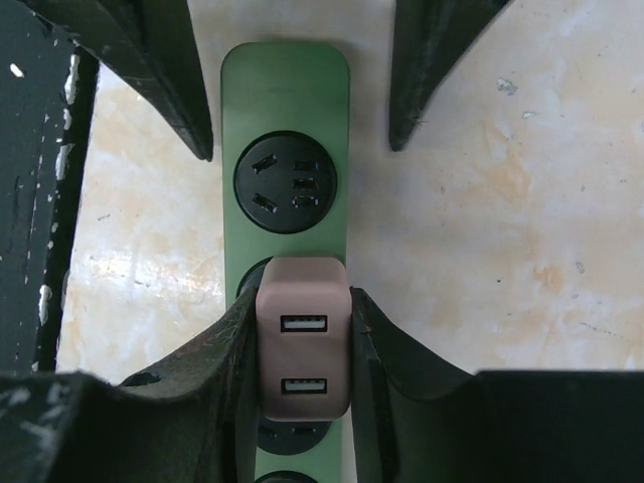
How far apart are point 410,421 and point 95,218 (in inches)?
6.69

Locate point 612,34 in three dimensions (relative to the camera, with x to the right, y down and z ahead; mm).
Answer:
(119, -84, 176)

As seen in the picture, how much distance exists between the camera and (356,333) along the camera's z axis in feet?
0.379

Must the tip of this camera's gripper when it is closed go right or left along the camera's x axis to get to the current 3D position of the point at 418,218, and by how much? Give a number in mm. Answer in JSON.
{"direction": "right", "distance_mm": 45}

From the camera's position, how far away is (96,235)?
18.8cm

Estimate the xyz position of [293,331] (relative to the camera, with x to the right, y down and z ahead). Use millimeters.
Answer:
(-8, 24, 115)

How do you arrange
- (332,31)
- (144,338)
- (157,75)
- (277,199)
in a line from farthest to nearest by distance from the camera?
(144,338), (332,31), (277,199), (157,75)

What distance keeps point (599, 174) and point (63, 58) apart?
8.99 inches

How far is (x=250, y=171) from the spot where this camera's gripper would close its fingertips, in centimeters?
5.1

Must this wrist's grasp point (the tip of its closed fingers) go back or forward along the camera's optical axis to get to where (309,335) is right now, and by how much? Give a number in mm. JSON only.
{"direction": "back", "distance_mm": 34}

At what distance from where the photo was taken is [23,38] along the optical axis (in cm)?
17.3

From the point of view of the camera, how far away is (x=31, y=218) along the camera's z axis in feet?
0.608

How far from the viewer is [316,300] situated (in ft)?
0.374

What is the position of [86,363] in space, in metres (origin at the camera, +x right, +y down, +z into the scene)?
(-0.108, 0.056, 0.198)

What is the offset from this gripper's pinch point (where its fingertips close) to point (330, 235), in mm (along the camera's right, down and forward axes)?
(7, -23, 10)

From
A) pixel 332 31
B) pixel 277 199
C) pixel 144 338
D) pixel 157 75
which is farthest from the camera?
pixel 144 338

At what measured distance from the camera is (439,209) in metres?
0.187

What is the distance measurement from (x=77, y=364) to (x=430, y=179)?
179 mm

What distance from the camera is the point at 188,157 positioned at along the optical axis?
0.183 m

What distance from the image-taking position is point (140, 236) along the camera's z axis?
0.619 feet

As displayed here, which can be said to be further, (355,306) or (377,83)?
(377,83)

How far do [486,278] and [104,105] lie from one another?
179 mm

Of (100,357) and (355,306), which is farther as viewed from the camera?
(100,357)

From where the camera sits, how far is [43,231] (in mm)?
186

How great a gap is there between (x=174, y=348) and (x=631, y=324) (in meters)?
0.208

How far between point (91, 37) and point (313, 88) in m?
0.072

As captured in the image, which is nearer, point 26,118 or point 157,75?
point 157,75
